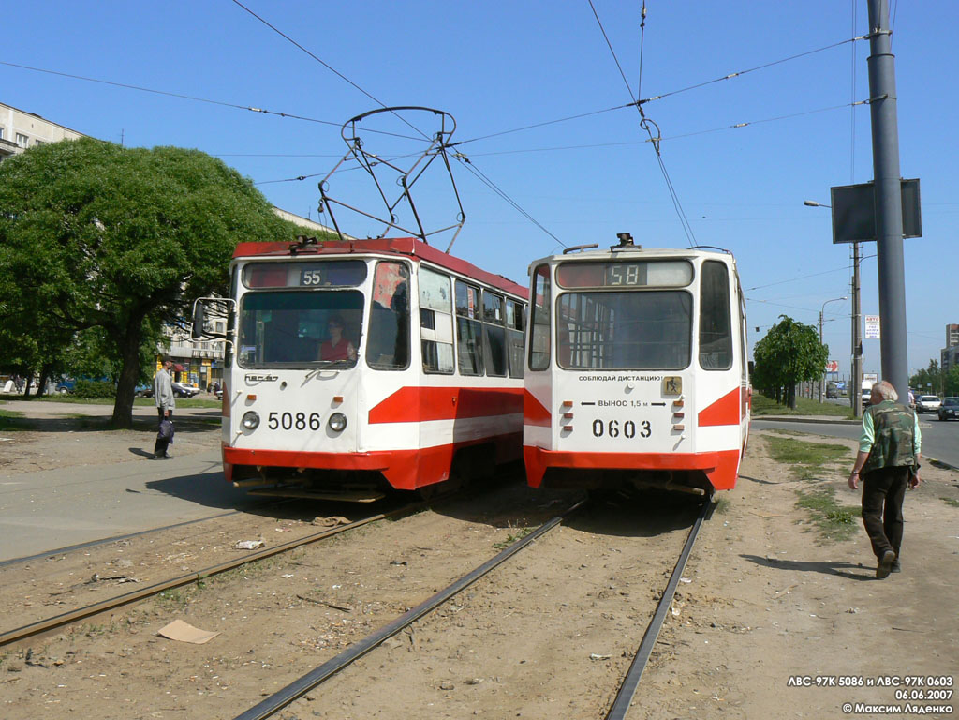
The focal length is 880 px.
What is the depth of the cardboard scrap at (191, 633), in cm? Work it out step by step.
Opposite edges: (160, 628), (213, 638)
True span ≈ 33.8 cm
Span in pixels = √((213 - 160)² + (638 - 628)²) = 54 px
Distance = focal length · true span / span in pixels = 880 · 33.8 / 54 = 550.8 cm
